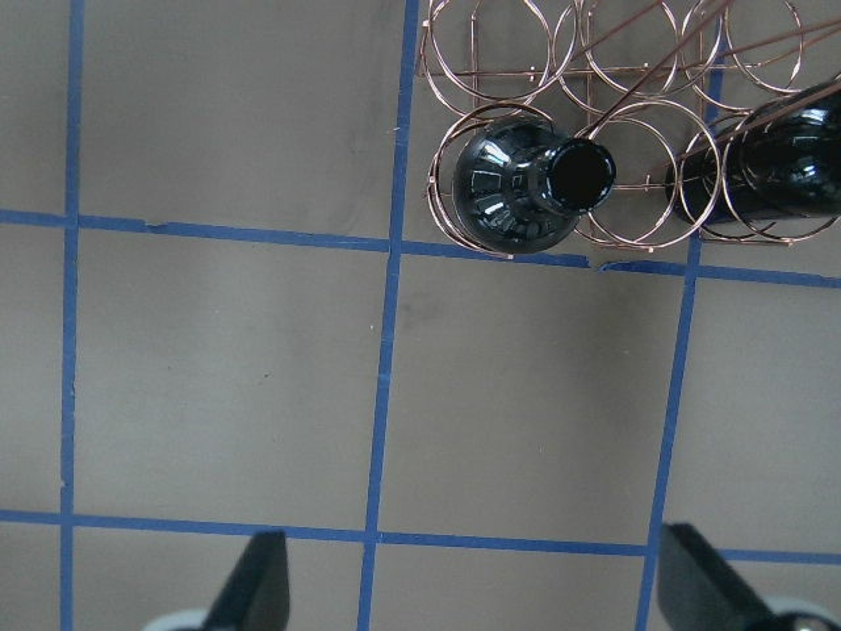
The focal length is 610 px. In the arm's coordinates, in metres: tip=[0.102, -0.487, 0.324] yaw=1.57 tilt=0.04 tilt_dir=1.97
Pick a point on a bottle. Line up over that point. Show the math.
Bottle: at (783, 163)
Spot straight below the gripper: (424, 358)
Gap right in the image: about 0.189 m
Gap up in the image: about 0.123 m
Image right, in the arm's axes = (cos(yaw), sin(yaw)) = (cos(1.57), sin(1.57)) = (0.001, 1.000)
Image up, in the arm's axes = (-sin(yaw), cos(yaw)) = (-1.000, 0.001)
Move = gap right * image right + gap up * image up = 0.189 * (0.001, 1.000) + 0.123 * (-1.000, 0.001) = (-0.123, 0.189) m
New position = tip + move = (0.102, -0.487) + (-0.123, 0.189) = (-0.021, -0.298) m
Length of the move = sqrt((-0.123)^2 + 0.189^2) = 0.225 m
Already lined up (within 0.02 m)? 0.225 >= 0.02, so no
